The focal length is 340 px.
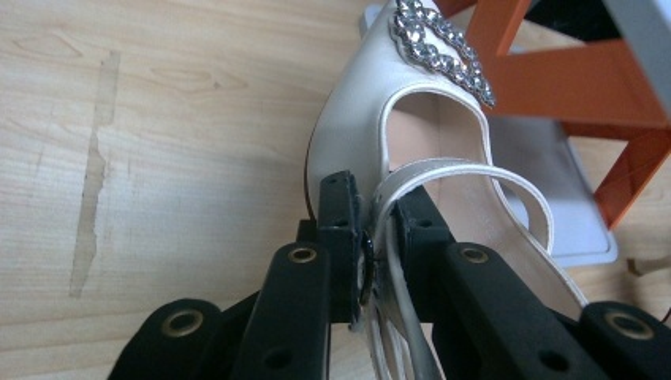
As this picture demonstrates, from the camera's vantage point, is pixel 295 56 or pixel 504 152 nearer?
pixel 295 56

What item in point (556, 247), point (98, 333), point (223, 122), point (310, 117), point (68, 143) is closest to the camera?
point (98, 333)

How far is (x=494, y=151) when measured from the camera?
0.32 metres

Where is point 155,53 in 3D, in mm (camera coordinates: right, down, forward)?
(-121, -92, 229)

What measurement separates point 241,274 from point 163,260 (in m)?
0.04

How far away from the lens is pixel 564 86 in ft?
0.50

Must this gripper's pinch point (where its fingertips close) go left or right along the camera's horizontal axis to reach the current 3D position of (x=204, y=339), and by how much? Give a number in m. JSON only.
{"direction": "left", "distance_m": 0.031}

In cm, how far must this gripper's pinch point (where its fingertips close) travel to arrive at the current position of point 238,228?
11.7

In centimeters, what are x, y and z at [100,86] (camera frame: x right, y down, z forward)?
(-14.2, -6.3, 20.6)

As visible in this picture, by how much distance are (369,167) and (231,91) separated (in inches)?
6.21

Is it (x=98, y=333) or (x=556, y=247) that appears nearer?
(x=98, y=333)

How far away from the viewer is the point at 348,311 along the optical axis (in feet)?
0.26

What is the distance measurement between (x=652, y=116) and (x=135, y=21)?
0.945 feet

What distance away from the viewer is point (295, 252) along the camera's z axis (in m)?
0.07

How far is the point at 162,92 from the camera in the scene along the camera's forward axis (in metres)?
0.22

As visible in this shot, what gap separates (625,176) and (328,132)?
1.116 feet

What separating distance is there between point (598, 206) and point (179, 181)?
1.282ft

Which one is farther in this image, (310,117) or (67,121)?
(310,117)

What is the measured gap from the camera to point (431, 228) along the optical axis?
7.9cm

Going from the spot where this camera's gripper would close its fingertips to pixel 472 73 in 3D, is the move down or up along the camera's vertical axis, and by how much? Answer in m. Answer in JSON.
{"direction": "up", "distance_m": 0.064}

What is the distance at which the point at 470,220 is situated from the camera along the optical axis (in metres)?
0.15

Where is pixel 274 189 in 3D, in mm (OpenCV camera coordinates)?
(-40, -1, 226)

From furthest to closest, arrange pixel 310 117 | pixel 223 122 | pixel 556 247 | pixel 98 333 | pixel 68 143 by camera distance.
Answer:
pixel 556 247 > pixel 310 117 > pixel 223 122 > pixel 68 143 > pixel 98 333

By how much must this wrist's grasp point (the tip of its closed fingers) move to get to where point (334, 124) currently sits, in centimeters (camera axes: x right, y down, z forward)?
(-1.0, -3.5, 2.9)

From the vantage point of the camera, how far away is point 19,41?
0.20m

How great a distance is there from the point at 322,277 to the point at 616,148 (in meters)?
0.52

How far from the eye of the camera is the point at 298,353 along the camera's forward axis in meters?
0.05
